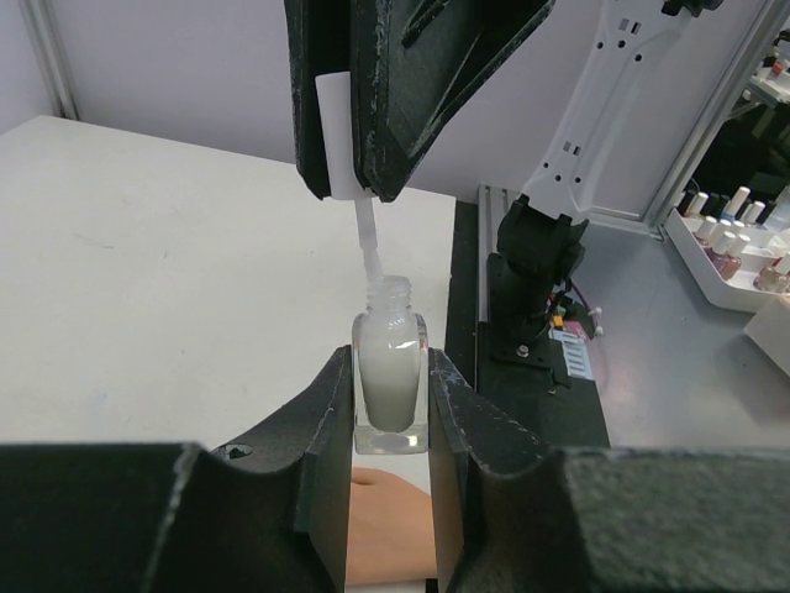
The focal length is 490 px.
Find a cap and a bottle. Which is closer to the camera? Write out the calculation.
Cap: pixel (742, 194), depth ≈ 75.7 cm
Bottle: pixel (388, 334), depth ≈ 12.4 cm
Depths: 12.4 < 75.7
Closer: bottle
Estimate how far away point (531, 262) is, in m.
0.499
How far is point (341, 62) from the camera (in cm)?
12.2
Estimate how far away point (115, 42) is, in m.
0.748
